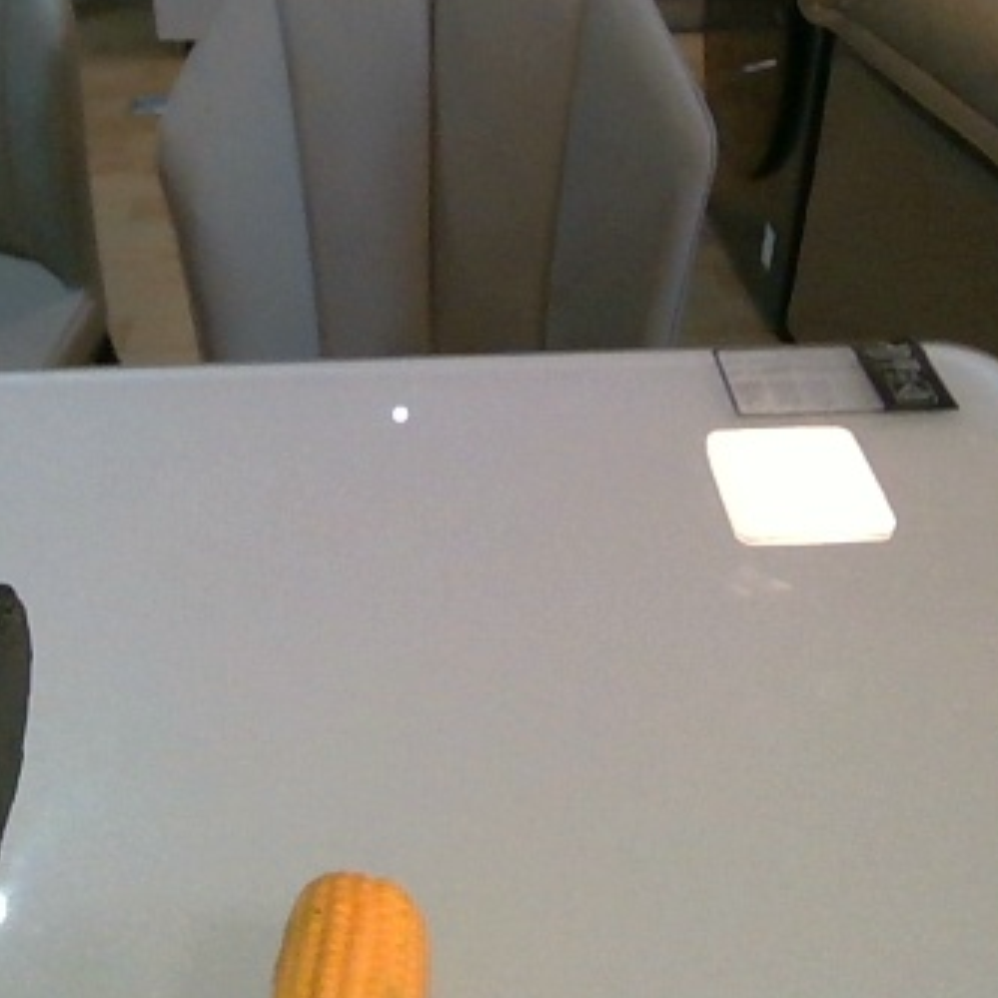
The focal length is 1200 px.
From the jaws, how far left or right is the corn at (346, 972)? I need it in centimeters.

Looks like 3.1 centimeters to the left.

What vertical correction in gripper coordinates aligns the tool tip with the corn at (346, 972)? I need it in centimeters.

The gripper should go 27.5 centimeters down.

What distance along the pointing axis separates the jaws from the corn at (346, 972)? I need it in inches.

Roughly 5.9 inches ahead of the tips.

